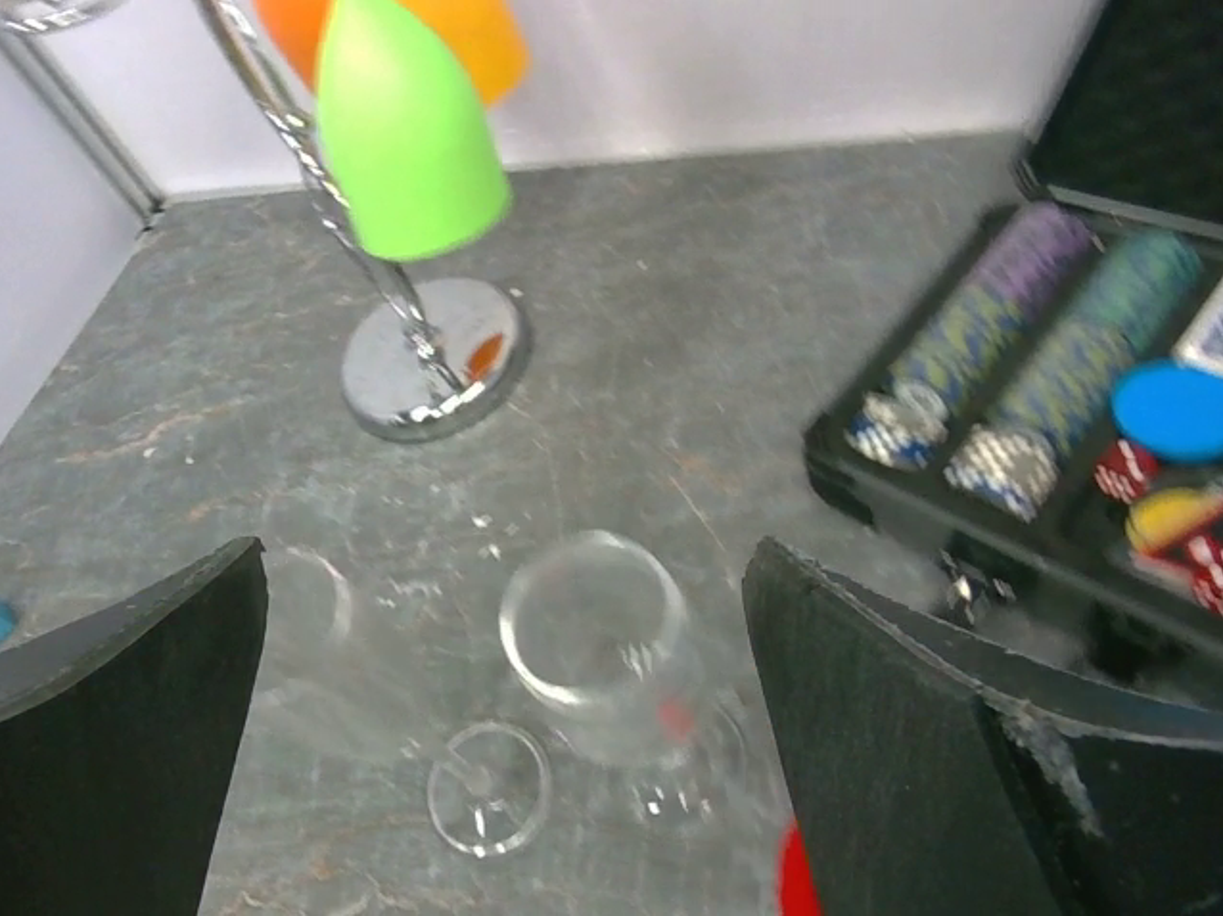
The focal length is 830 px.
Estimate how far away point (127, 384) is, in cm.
73.7
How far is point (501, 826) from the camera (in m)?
0.418
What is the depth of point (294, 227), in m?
0.796
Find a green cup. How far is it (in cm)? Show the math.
Location: (413, 160)
Edges: (325, 146), (477, 95)
Size in pixels = sqrt((477 - 325)**2 + (146 - 95)**2) = 160 px
True size ~ 7.4 cm
Distance from the camera = focal length * true size / size in pixels = 830 * 7.4 / 160 = 38.4 cm
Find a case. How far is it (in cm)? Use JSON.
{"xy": [1179, 144], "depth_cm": 43.3}
